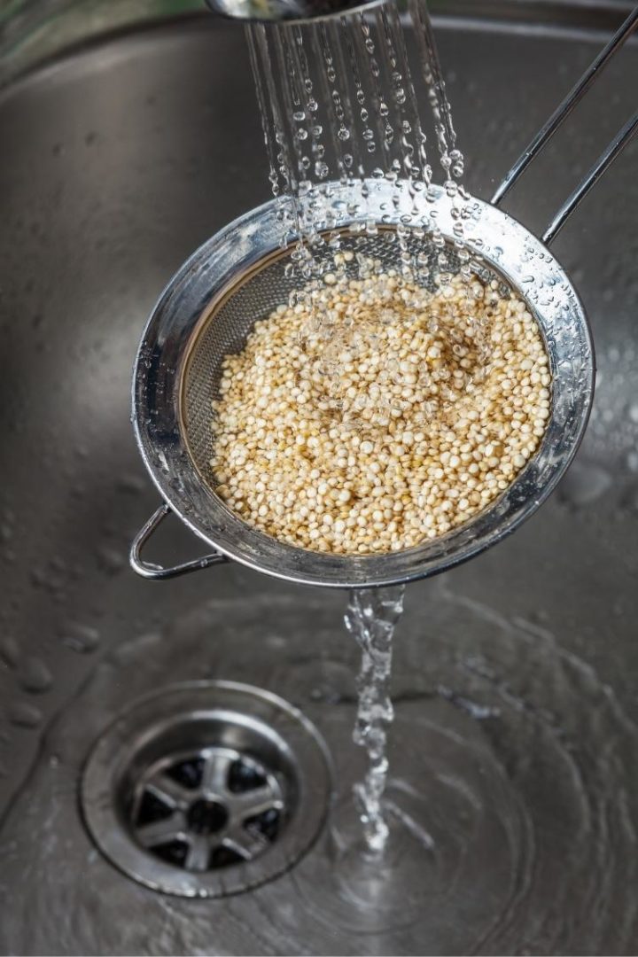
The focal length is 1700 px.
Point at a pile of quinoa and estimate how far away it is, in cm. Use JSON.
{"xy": [380, 411], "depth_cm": 40.4}
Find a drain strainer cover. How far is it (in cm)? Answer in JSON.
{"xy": [206, 789], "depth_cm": 45.0}
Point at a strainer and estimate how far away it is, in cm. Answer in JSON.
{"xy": [266, 284], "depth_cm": 42.7}
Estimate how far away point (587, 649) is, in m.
0.47
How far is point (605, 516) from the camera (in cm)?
50.1
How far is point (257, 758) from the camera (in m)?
0.46
